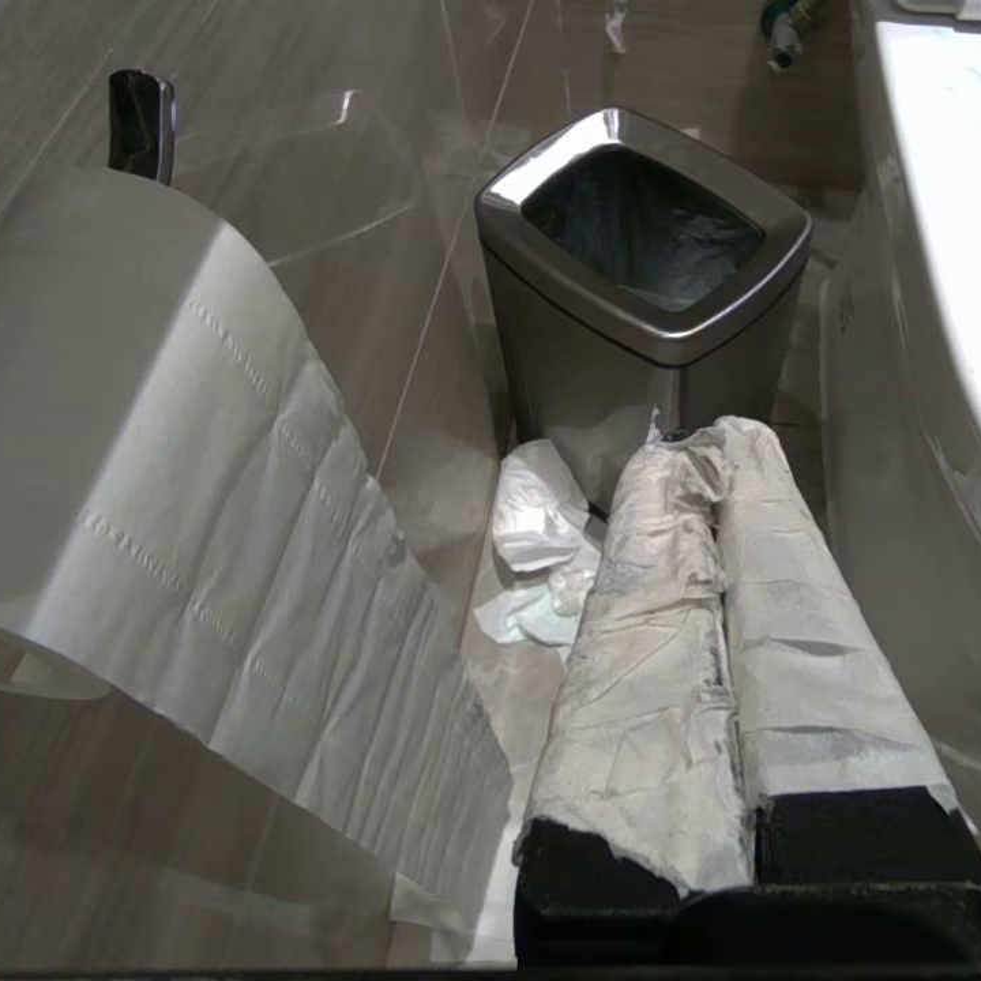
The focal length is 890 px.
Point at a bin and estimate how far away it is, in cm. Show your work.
Pixel: (642, 240)
Edge pixels: (505, 365), (791, 201)
Size in the image = √((791 − 505)² + (365 − 201)²) = 330 px
Real size ≈ 26.1 cm
Distance = focal length × real size / size in the image = 890 × 26.1 / 330 = 70.4 cm
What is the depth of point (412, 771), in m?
0.377
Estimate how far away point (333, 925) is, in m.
0.523
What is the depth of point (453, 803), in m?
0.458
